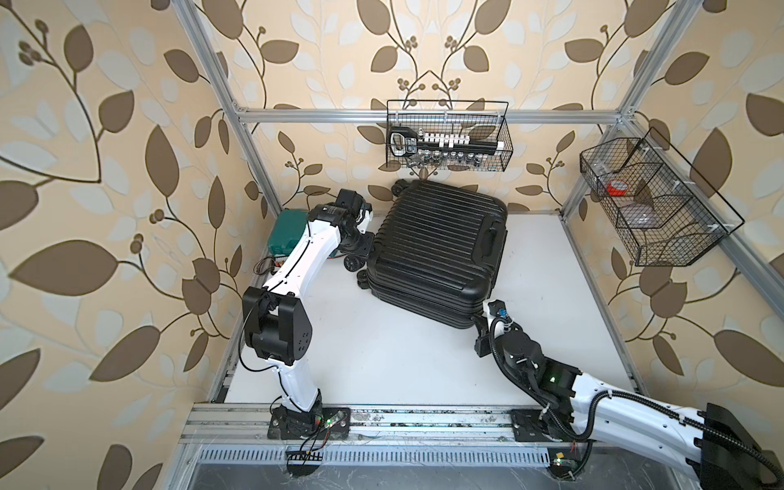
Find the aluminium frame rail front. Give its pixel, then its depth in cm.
(249, 423), 77.1 cm
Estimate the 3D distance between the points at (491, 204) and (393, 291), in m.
0.413
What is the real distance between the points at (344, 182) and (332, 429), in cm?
80.3
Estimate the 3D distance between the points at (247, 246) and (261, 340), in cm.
62.4
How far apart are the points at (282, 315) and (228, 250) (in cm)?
63.1
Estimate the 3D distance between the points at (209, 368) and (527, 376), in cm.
84.2
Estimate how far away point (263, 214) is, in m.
1.182
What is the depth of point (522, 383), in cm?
63.9
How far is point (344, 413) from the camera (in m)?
0.764
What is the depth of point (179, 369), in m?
0.739
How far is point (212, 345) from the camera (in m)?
0.845
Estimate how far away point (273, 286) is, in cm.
48.7
